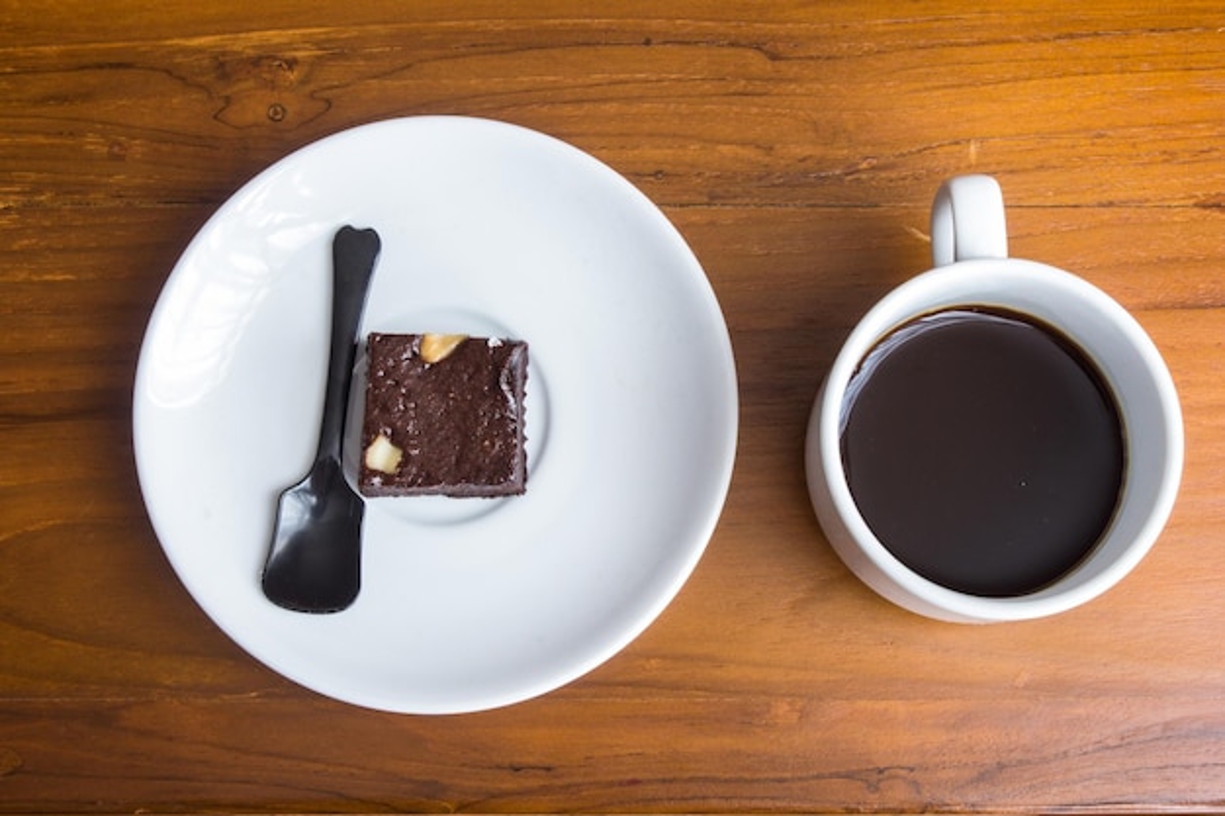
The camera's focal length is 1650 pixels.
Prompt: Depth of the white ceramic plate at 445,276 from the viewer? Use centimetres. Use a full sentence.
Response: From the viewpoint of this photo, the white ceramic plate at 445,276 is 42.6cm away.

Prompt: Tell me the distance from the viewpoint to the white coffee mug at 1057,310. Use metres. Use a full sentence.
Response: The distance between the lens and the white coffee mug at 1057,310 is 0.392m.

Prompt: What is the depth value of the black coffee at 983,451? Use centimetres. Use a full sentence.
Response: In this image, the depth of the black coffee at 983,451 is roughly 39.8cm.

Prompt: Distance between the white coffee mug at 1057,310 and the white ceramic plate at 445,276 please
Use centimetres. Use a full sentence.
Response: The direct distance between the white coffee mug at 1057,310 and the white ceramic plate at 445,276 works out to 15.3cm.

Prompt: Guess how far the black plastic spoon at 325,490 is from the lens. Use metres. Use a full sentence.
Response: Along the camera's viewing axis, the black plastic spoon at 325,490 is 0.414m out.

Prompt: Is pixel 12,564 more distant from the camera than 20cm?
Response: yes

